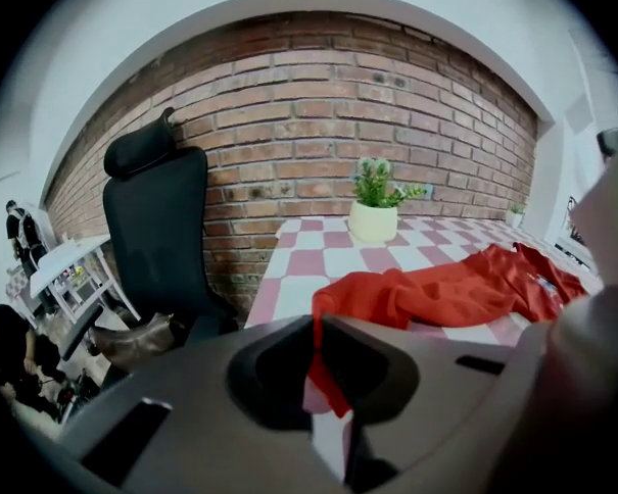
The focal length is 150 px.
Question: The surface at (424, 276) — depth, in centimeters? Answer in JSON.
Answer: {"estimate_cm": 20.3}

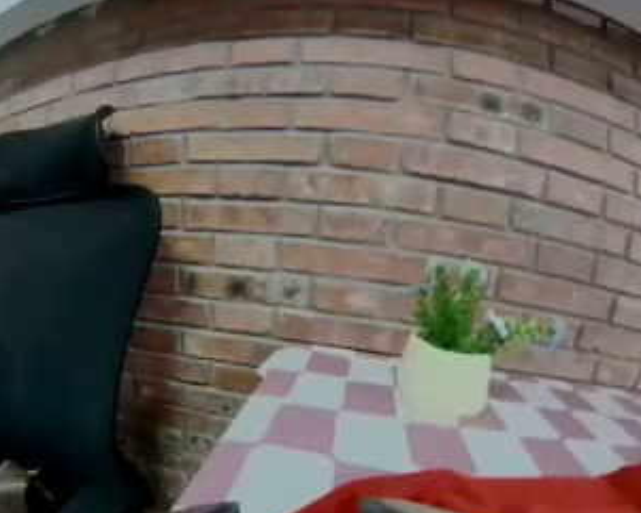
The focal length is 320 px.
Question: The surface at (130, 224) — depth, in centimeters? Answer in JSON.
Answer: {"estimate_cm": 46.1}

